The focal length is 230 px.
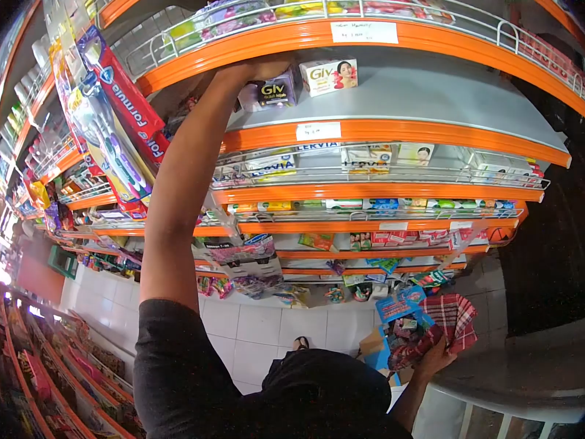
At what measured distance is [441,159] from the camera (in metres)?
0.42

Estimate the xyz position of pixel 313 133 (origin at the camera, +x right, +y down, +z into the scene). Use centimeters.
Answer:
(3.1, -13.0, 32.0)

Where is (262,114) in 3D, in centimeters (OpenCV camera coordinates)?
(-5.1, -17.3, 34.2)

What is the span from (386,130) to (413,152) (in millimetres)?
139

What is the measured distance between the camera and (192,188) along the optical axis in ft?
0.84

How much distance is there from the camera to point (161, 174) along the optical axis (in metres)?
0.24

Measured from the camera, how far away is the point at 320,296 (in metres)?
1.28

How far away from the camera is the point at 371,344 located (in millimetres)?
909

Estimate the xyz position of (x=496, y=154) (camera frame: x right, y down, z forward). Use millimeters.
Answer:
(434, -141, 315)

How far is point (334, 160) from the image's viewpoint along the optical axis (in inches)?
18.05

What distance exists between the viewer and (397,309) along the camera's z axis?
3.063 feet

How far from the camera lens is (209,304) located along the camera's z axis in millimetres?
1407

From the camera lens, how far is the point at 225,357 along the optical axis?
1256 millimetres

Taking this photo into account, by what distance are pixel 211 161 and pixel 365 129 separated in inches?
8.83
